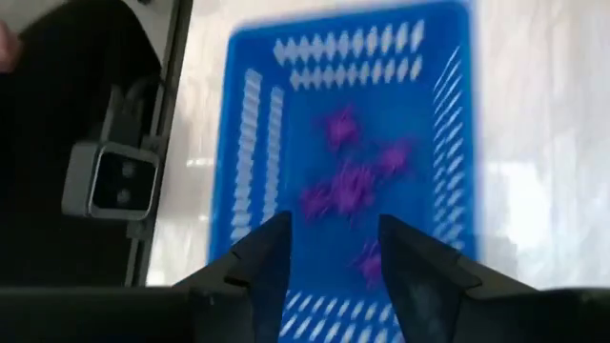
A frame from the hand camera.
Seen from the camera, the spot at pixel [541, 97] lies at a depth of 16.6 cm.
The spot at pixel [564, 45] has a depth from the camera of 16.7 cm.
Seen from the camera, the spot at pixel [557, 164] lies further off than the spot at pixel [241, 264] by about 9.1 cm.
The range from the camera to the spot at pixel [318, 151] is 21.1 cm.
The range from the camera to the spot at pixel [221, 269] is 6.5 cm.
